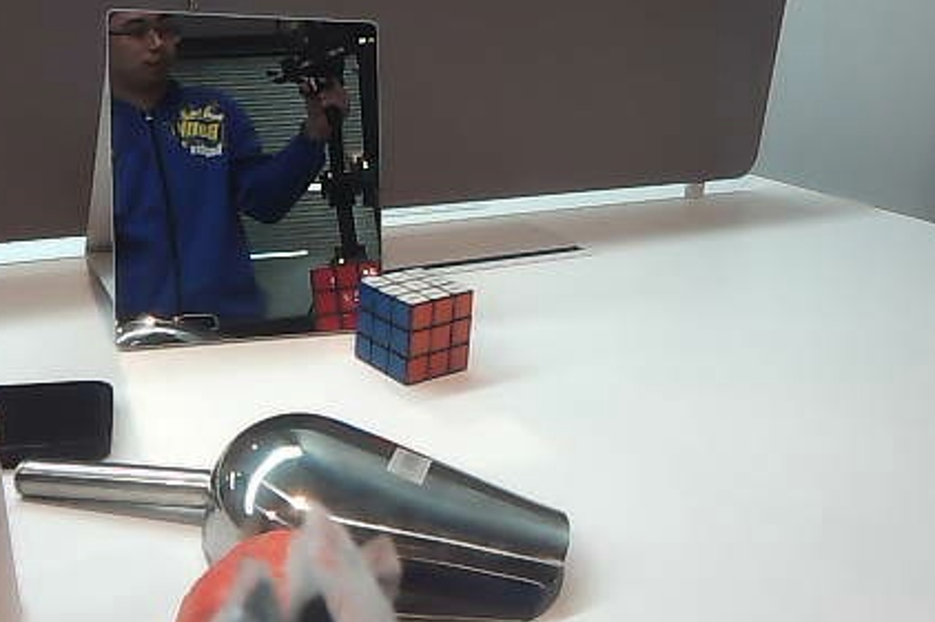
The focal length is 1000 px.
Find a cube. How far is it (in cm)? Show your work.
Location: (413, 315)
Edges: (355, 323), (470, 331)
Apparent size = √((470 − 355)² + (331 − 323)²) = 115 px
True size ≈ 7.9 cm
Depth = focal length × true size / apparent size = 1000 × 7.9 / 115 = 68.7 cm
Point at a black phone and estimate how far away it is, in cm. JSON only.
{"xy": [54, 421], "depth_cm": 55.3}
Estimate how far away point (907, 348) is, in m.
0.80
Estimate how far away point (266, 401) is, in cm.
62.2
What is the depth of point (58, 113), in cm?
81.9
